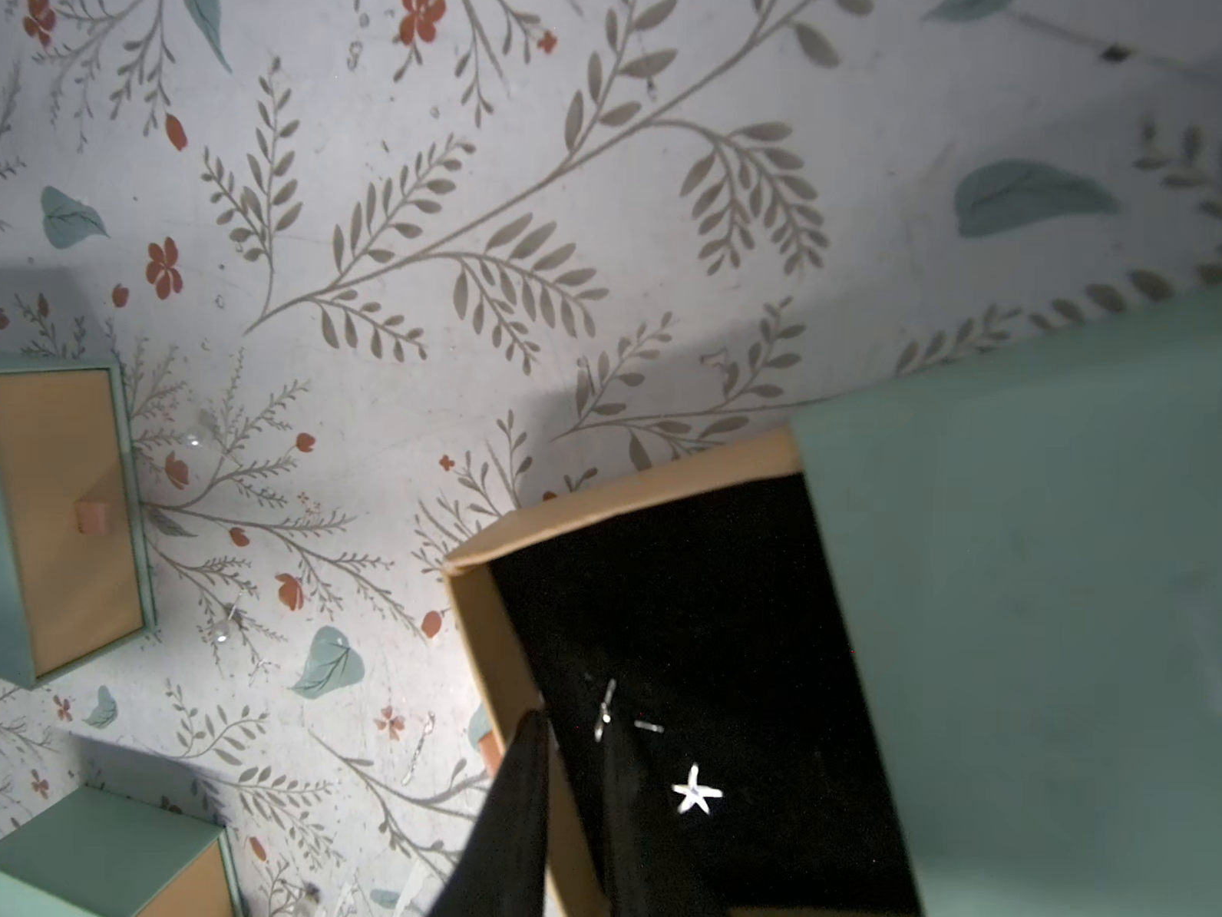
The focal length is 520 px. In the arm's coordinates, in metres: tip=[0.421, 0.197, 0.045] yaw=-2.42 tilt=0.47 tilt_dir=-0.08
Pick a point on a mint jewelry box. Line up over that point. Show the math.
Mint jewelry box: pixel (1103, 593)
Going straight down, the gripper lands at: (611, 687)
Error right in the image ≈ 0.070 m
Error up in the image ≈ 0.038 m
Image right, in the arm's axes = (cos(yaw), sin(yaw)) = (cos(-2.42), sin(-2.42)) = (-0.751, -0.661)
Image up, in the arm's axes = (-sin(yaw), cos(yaw)) = (0.661, -0.751)
Move = error right × image right + error up × image up = 0.070 × (-0.751, -0.661) + 0.038 × (0.661, -0.751) = (-0.027, -0.075) m
New position = tip + move = (0.421, 0.197) + (-0.027, -0.075) = (0.394, 0.122) m
Length of the move = √((-0.027)² + (-0.075)²) = 0.080 m
Lined up before the move (within 0.02 m)? 0.080 ≥ 0.02, so no
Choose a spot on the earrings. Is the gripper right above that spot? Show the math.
Earrings: pixel (696, 791)
Going straight down, the gripper lands at: (611, 687)
Error right in the image ≈ 0.020 m
Error up in the image ≈ -0.017 m
Image right, in the arm's axes = (cos(yaw), sin(yaw)) = (cos(-2.42), sin(-2.42)) = (-0.751, -0.661)
Image up, in the arm's axes = (-sin(yaw), cos(yaw)) = (0.661, -0.751)
Move = error right × image right + error up × image up = 0.020 × (-0.751, -0.661) + (-0.017) × (0.661, -0.751) = (-0.026, 0.000) m
New position = tip + move = (0.421, 0.197) + (-0.026, 0.000) = (0.395, 0.197) m
Length of the move = √((-0.026)² + 0.000²) = 0.026 m
Lined up (within 0.02 m)? 0.026 ≥ 0.02, so no
